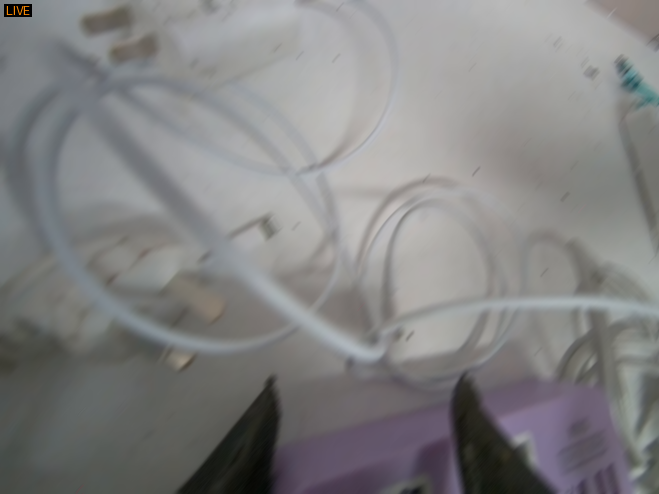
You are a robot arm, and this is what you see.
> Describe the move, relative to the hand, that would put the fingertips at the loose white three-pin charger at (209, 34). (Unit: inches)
Left 2.2 in; up 4.2 in; forward 2.4 in
